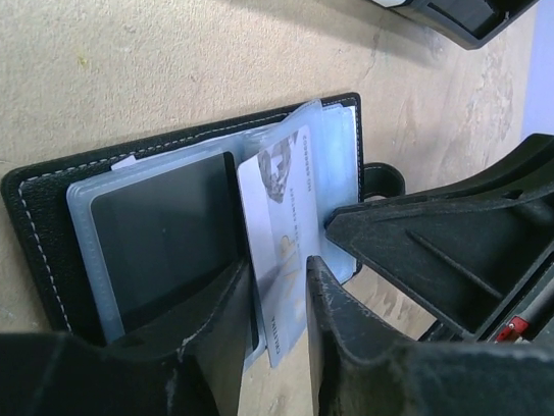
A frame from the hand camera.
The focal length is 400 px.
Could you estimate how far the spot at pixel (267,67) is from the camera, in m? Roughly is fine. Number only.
0.16
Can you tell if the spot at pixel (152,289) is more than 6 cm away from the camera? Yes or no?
Yes.
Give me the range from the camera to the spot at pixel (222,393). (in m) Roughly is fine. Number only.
0.09
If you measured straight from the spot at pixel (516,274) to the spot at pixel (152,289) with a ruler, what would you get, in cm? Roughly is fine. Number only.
14
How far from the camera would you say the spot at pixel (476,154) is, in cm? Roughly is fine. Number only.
39
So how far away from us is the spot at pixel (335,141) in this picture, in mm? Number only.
185
